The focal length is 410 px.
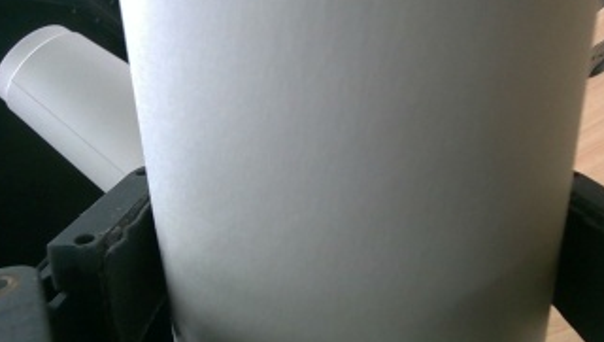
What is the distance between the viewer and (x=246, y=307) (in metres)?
0.065

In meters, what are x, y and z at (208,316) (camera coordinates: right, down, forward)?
(-0.015, 0.024, 0.070)

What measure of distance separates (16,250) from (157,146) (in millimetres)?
2320

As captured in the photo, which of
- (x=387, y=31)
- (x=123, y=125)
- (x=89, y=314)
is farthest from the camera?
(x=123, y=125)

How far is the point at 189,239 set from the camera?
6.6cm

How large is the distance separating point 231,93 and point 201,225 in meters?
0.022

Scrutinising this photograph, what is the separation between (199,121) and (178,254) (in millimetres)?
25

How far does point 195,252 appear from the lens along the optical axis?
66 mm

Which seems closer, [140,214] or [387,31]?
[387,31]

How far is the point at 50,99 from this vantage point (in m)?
0.246

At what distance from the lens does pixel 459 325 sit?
0.063m

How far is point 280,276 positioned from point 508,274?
1.36 inches

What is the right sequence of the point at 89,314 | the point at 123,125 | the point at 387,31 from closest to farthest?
the point at 387,31
the point at 89,314
the point at 123,125

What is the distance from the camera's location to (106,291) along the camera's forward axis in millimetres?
66

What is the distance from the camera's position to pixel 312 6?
4.7cm

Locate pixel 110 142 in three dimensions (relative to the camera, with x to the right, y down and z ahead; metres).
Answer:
(-0.111, -0.017, 0.241)

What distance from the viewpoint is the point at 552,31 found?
0.050 m

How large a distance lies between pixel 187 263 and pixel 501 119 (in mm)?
52

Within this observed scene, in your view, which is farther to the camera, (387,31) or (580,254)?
(580,254)

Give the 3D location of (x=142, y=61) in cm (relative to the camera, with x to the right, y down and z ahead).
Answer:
(-2.4, -1.6, 6.1)

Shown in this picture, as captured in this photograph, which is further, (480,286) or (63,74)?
(63,74)

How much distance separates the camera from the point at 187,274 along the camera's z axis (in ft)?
0.228

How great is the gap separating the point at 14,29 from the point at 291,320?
2243 mm
